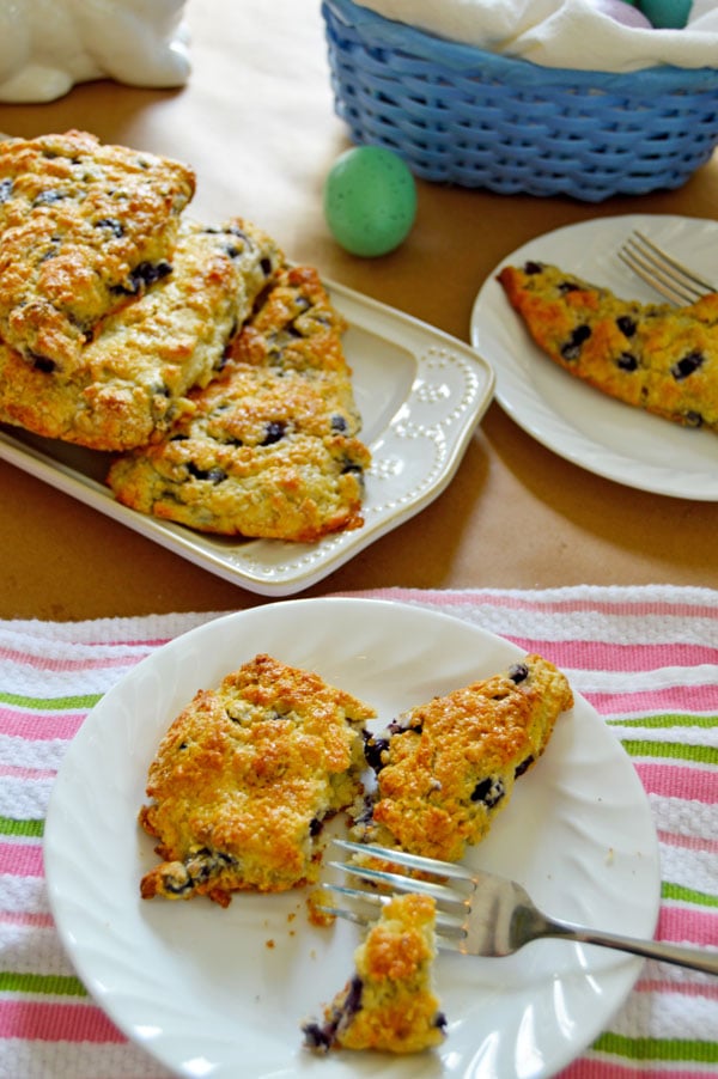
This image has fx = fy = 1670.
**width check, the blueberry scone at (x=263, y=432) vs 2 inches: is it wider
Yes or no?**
Yes

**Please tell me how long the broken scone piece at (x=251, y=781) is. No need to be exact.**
4 inches

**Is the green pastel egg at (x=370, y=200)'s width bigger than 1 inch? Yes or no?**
Yes

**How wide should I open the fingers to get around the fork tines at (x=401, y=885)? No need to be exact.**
1 inch

